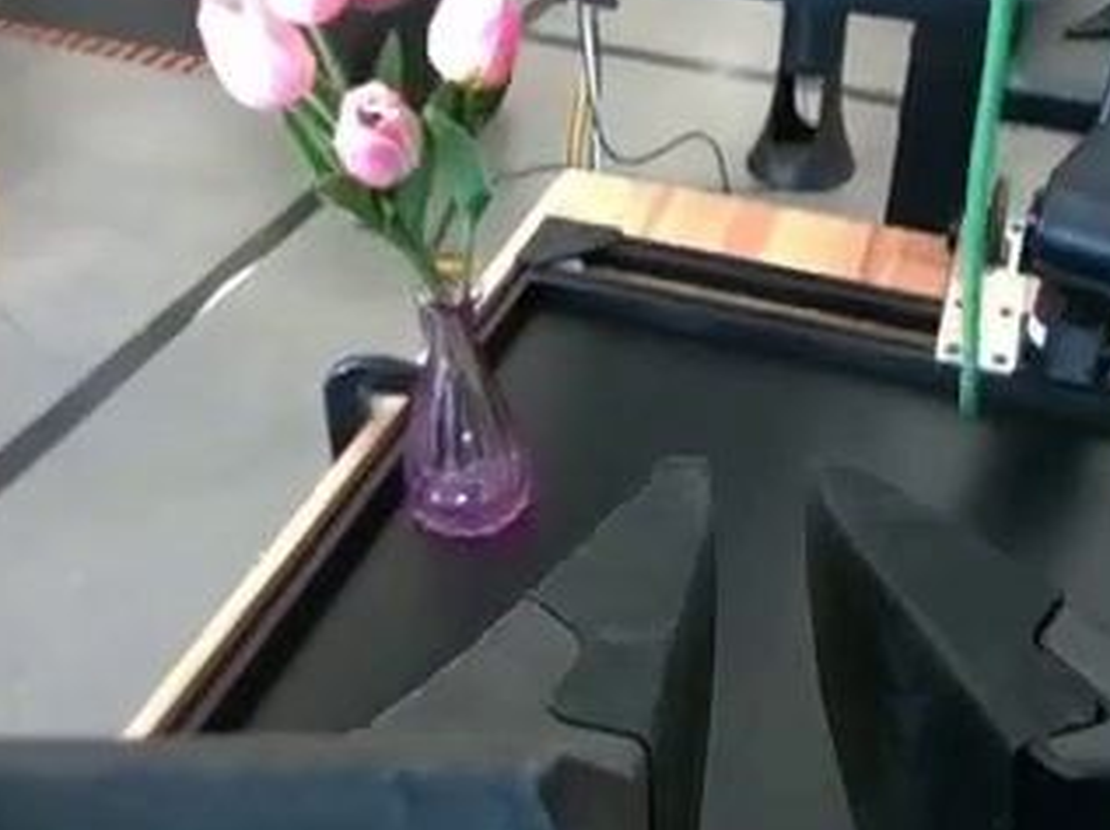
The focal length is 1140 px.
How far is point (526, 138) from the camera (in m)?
2.705
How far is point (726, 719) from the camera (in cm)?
53.5
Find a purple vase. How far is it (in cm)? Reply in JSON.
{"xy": [467, 485], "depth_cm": 60.5}
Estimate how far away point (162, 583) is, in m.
1.633
